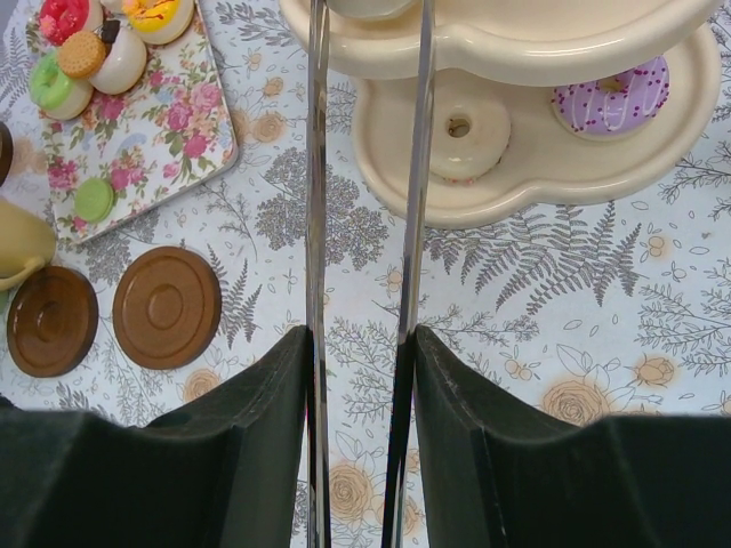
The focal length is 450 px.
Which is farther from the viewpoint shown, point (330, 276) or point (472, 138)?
point (330, 276)

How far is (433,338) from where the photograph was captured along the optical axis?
0.433ft

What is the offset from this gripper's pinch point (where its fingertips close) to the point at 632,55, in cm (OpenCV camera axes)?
(10.7, -10.8, 2.7)

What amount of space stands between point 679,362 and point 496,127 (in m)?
0.191

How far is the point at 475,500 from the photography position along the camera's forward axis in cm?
6.2

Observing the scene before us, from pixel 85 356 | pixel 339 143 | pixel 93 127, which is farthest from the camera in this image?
pixel 93 127

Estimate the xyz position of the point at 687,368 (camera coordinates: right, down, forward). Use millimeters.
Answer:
(201, 56, 278)

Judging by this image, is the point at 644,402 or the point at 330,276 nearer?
the point at 644,402

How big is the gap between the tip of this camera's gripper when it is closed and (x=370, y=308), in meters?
0.198

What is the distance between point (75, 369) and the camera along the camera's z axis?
0.429 meters

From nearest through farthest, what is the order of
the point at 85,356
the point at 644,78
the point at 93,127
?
the point at 644,78, the point at 85,356, the point at 93,127

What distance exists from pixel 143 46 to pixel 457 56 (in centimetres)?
38.0

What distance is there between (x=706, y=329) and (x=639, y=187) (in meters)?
0.099

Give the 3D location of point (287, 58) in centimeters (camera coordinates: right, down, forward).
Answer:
(-7.1, -20.0, 40.5)

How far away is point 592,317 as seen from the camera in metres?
0.298

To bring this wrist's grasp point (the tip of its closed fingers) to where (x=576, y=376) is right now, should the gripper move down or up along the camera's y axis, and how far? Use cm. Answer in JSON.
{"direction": "down", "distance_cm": 4.5}

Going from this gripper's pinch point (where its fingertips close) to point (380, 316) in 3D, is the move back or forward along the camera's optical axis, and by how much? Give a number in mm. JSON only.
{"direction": "forward", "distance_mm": 194}

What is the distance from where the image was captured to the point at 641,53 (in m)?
0.176

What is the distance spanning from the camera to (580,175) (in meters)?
0.306

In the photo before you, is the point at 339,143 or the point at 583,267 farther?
the point at 339,143

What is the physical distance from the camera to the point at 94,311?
42.7cm

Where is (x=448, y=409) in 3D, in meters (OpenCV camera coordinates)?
(0.015, 0.024, 0.082)

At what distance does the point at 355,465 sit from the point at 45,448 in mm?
326

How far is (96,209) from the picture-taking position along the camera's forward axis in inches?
17.20

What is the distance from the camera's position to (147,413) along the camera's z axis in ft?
1.300

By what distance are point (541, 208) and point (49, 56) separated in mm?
501

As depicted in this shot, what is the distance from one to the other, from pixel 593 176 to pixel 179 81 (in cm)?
38.3
